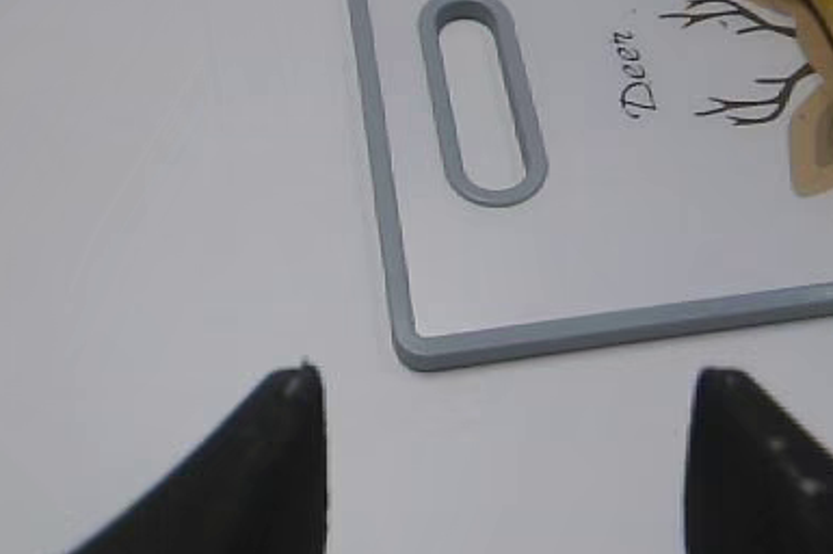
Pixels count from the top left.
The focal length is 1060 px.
> Quick one: lateral offset from the jaws to the board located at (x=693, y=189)?
a: 7.6 cm to the right
b: 7.6 cm to the left
a
> If I'm looking through this camera, how far away is the board?
a: 40.6 cm
b: 66.3 cm
c: 108.3 cm
a
